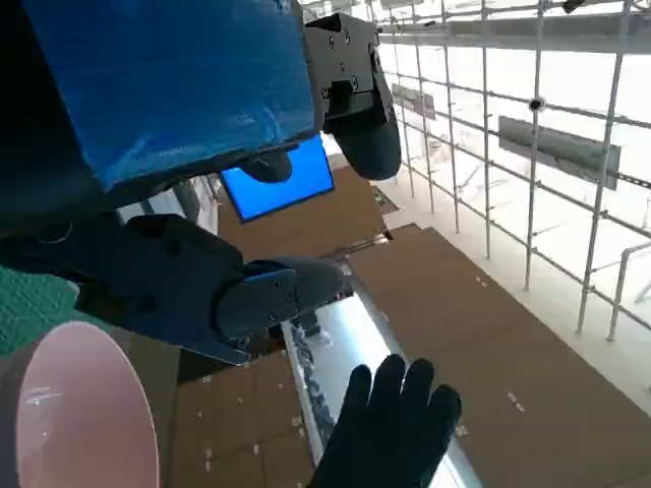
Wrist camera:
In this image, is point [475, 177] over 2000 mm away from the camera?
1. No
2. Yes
2. Yes
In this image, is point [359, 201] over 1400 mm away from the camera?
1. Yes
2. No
1. Yes
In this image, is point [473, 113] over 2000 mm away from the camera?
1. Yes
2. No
1. Yes
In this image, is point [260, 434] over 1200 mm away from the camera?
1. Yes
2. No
1. Yes
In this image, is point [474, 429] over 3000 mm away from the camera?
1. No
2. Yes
1. No
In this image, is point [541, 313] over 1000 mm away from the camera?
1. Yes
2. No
1. Yes
